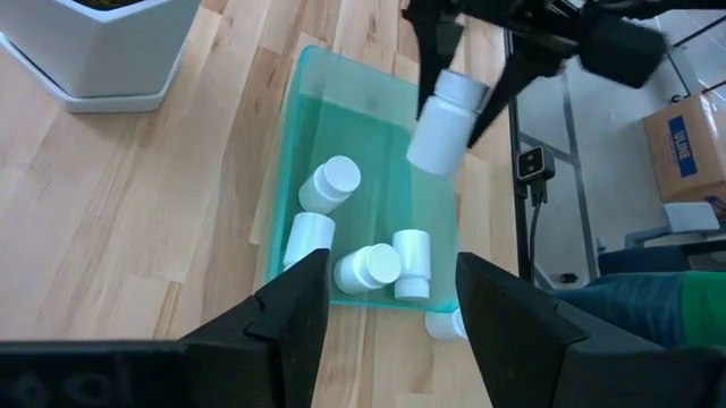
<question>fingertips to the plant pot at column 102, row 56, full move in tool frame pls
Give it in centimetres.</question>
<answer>left 19.2cm, up 6.8cm, forward 17.3cm</answer>
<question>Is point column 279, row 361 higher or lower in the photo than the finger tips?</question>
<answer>lower</answer>
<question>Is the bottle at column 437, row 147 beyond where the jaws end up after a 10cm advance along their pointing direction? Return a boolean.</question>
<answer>true</answer>
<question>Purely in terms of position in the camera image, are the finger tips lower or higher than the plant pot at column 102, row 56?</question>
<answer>lower</answer>
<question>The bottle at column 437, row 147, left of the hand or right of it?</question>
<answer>right</answer>
